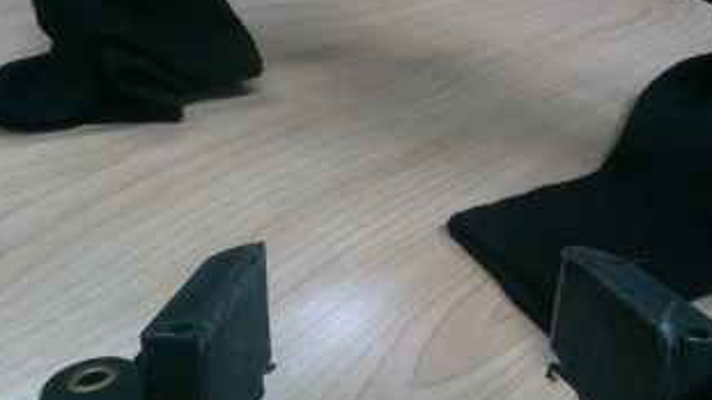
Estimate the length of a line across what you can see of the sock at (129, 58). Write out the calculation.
Real size ≈ 9.0 cm
Endpoints: (26, 58), (258, 58)
Size in pixels = 258 - 26 = 232 px
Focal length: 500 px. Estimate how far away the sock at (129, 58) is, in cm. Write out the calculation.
Distance = focal length × real size / size in pixels = 500 × 9.0 / 232 = 19.4 cm
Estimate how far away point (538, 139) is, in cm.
24.5
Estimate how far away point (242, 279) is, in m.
0.08
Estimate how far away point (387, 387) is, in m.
0.14
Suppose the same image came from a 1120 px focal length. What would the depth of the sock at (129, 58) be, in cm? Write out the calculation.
Distance = focal length × real size / size in pixels = 1120 × 9.0 / 232 = 43.4 cm
